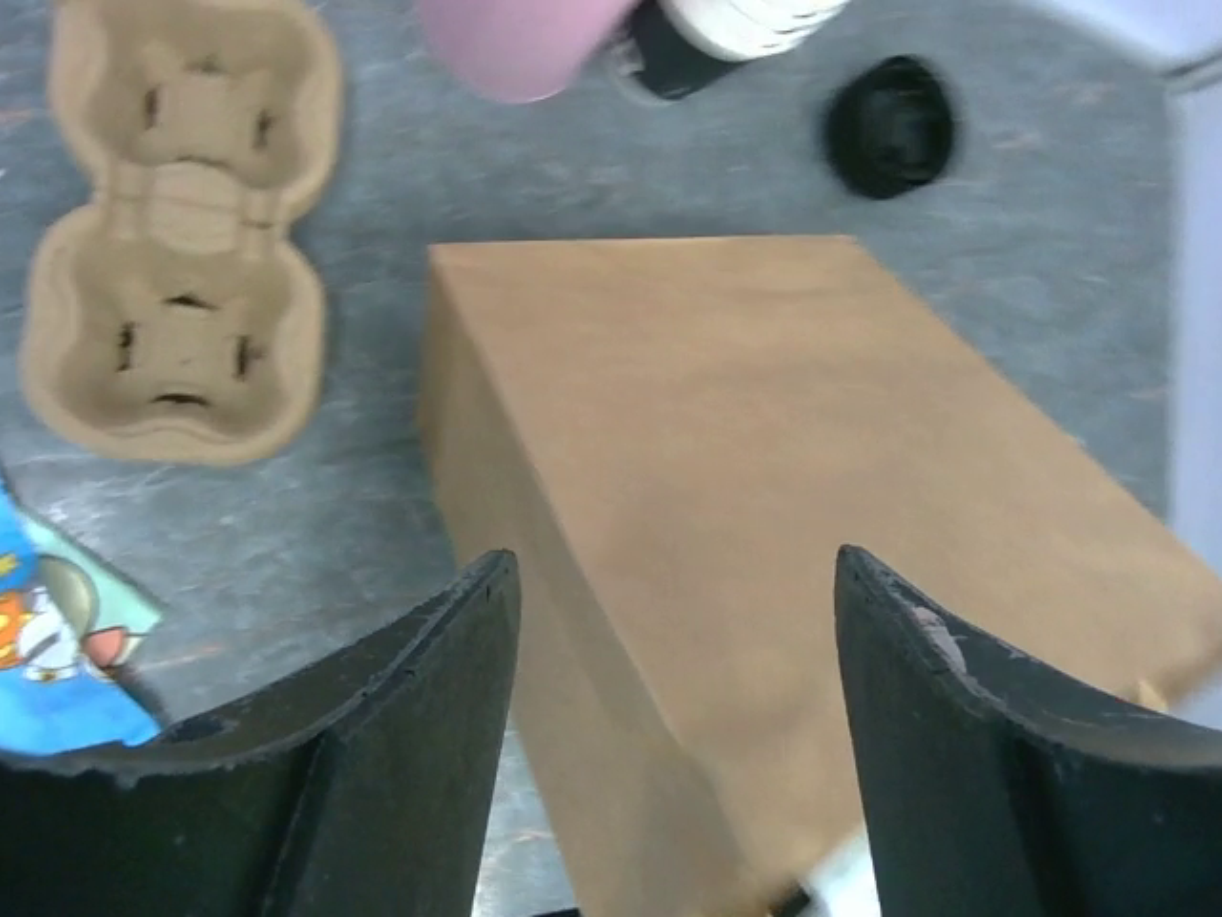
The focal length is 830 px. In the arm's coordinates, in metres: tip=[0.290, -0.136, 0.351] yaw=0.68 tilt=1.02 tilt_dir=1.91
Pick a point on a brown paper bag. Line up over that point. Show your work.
Brown paper bag: at (709, 411)
Spot straight below the gripper: (381, 521)
Error right in the picture: about 0.103 m
Error up in the picture: about 0.048 m
Picture right, in the arm's axes = (cos(yaw), sin(yaw)) = (cos(0.68), sin(0.68)) = (0.778, 0.629)
Picture up, in the arm's axes = (-sin(yaw), cos(yaw)) = (-0.629, 0.778)
Move = error right * picture right + error up * picture up = 0.103 * (0.778, 0.629) + 0.048 * (-0.629, 0.778) = (0.050, 0.102) m
Target = tip + move = (0.290, -0.136) + (0.050, 0.102) = (0.340, -0.034) m
Length of the move = sqrt(0.050^2 + 0.102^2) = 0.114 m
Lined up before the move (within 0.02 m)? 0.114 >= 0.02, so no
